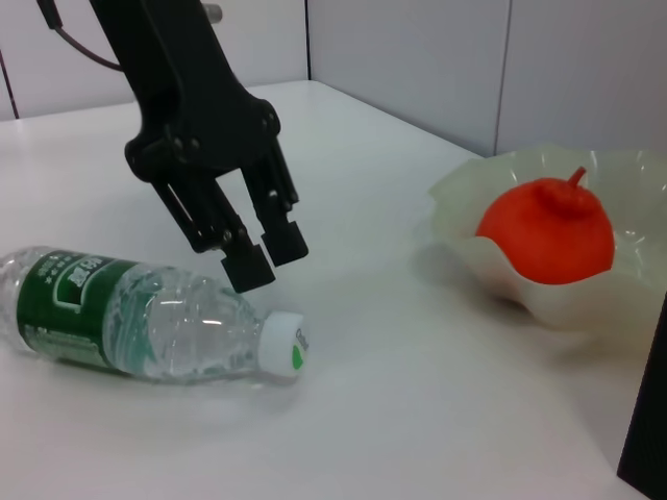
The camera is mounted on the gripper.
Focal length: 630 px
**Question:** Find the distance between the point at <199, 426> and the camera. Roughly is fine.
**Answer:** It's roughly 315 mm from the lens.

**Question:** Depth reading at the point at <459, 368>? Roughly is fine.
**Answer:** I'd estimate 353 mm.

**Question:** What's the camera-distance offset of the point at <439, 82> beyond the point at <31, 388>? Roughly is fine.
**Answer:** The point at <439, 82> is 353 mm farther back.

